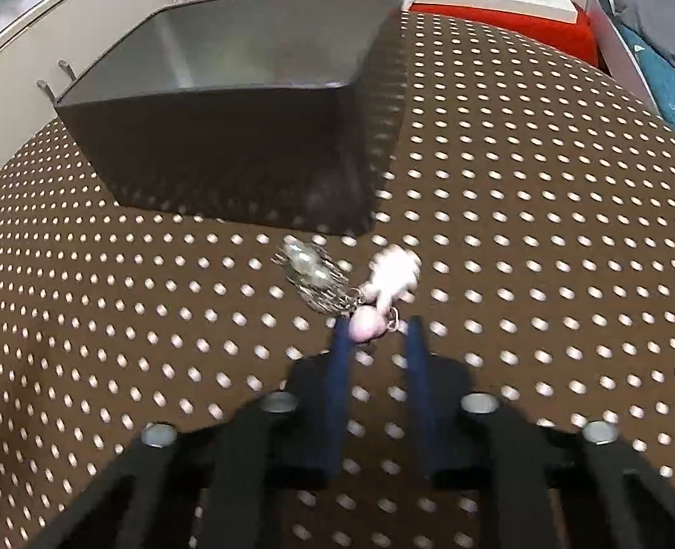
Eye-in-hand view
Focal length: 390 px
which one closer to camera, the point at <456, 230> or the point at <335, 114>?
point at <335, 114>
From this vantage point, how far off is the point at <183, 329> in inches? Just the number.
5.7
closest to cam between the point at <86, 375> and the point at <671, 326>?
point at <671, 326>
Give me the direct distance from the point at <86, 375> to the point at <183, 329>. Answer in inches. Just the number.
2.1
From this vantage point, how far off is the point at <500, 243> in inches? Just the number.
5.7
